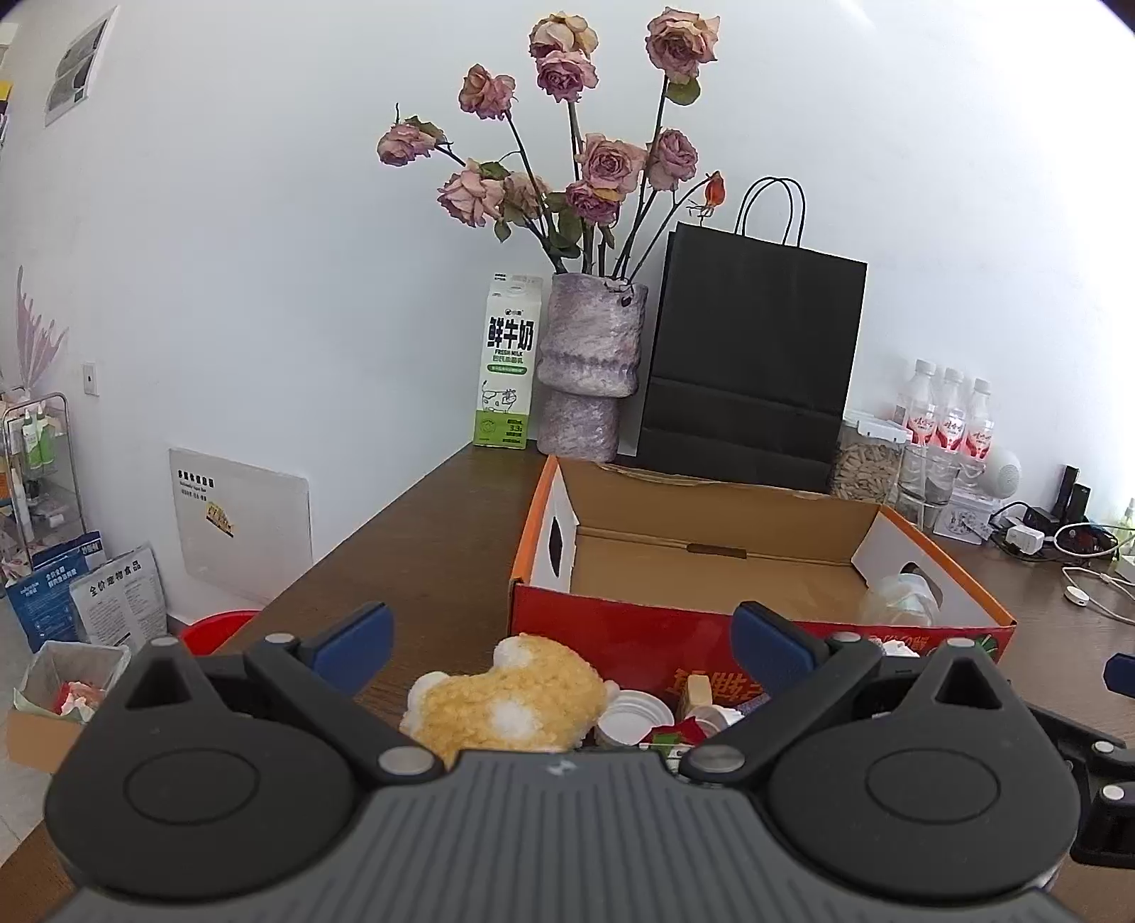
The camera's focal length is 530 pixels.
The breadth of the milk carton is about 7 centimeters.
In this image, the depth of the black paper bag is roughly 61 centimeters.
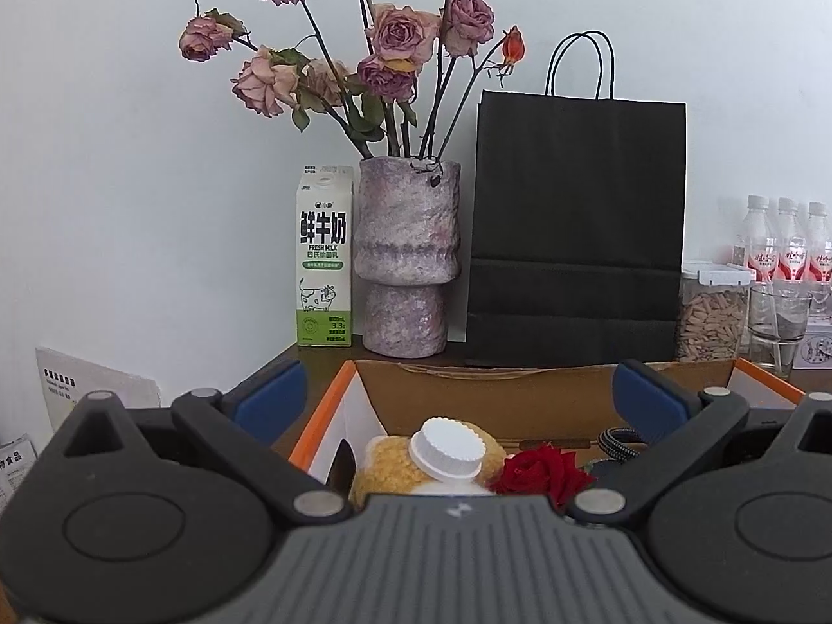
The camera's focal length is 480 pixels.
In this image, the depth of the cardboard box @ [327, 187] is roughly 59 centimeters.
